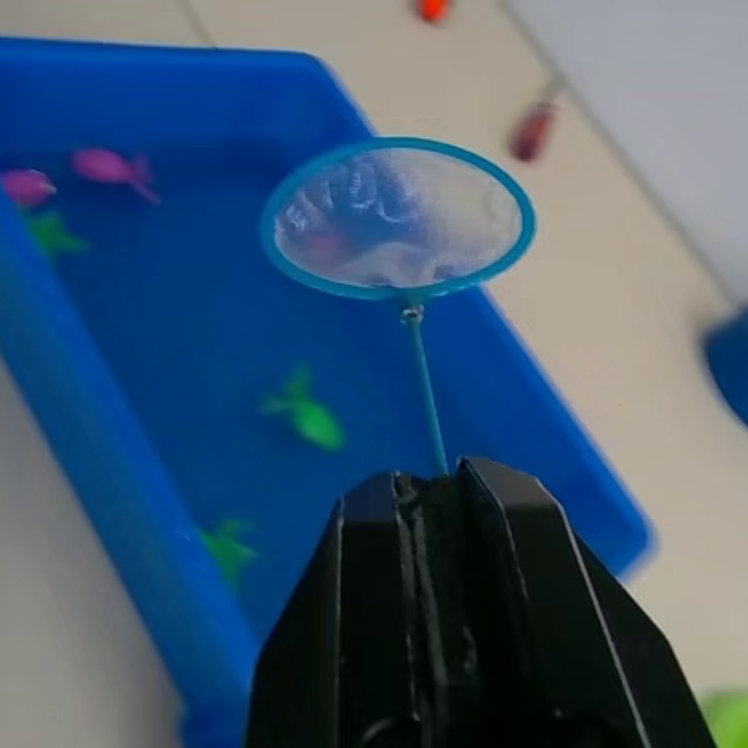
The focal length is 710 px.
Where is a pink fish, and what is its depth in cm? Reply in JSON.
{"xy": [96, 163], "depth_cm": 30.1}
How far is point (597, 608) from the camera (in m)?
0.063
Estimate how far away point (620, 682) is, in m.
0.059
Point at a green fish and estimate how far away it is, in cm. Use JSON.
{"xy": [309, 415], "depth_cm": 29.9}
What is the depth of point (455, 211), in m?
0.203
